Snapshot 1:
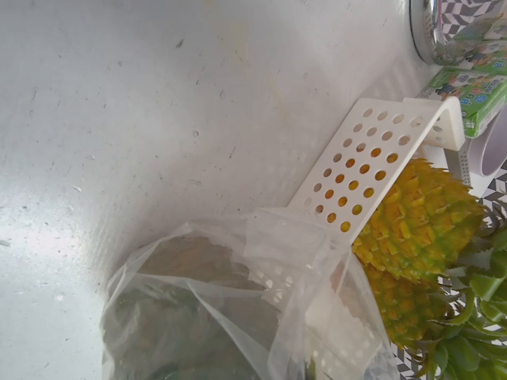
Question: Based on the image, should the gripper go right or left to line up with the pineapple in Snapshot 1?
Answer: right

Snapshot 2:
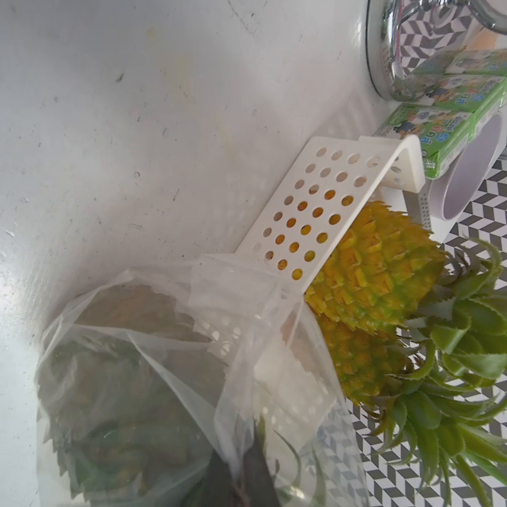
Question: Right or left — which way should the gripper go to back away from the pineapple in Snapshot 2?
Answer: left

